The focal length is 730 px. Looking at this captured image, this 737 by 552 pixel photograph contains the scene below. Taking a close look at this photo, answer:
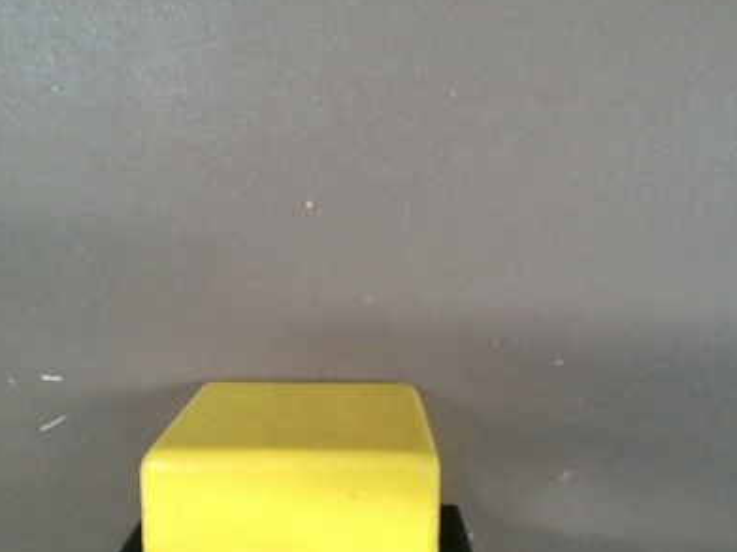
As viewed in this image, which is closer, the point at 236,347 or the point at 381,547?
the point at 381,547

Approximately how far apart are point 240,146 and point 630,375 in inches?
4.00

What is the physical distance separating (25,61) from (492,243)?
0.362 feet

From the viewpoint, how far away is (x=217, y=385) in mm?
162

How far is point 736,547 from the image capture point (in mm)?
171

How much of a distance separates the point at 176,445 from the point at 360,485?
32mm

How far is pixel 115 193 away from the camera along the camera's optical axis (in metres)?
0.16

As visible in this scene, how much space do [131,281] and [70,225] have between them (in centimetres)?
1.8

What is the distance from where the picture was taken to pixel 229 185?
0.16 metres

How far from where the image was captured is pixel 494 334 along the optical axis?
0.17 metres

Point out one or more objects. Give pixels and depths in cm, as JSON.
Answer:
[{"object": "yellow block", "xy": [287, 526], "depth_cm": 12.0}]

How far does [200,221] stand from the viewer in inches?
6.37

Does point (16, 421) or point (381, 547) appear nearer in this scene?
point (381, 547)

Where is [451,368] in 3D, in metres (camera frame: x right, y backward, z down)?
(0.019, -0.166, 0.021)

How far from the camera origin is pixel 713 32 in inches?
6.23

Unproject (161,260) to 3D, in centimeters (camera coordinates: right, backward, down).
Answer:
(-4.6, -16.3, -0.3)

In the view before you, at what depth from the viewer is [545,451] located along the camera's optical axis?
16.8 cm
